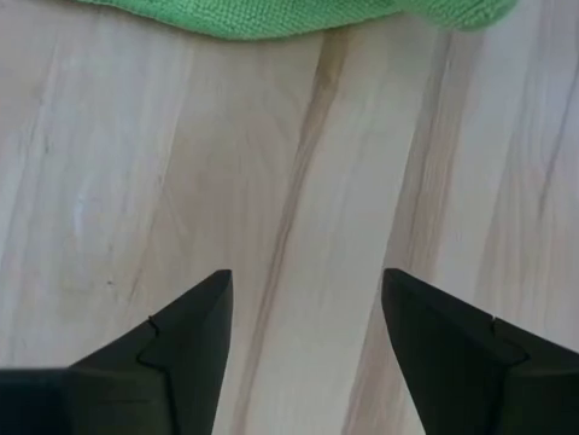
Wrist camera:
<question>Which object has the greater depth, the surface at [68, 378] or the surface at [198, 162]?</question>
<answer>The surface at [198, 162], it's more distant.</answer>
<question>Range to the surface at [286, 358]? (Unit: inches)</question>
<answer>About 6 inches from the camera.</answer>
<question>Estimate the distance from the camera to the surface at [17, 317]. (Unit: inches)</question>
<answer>Roughly 5 inches.</answer>
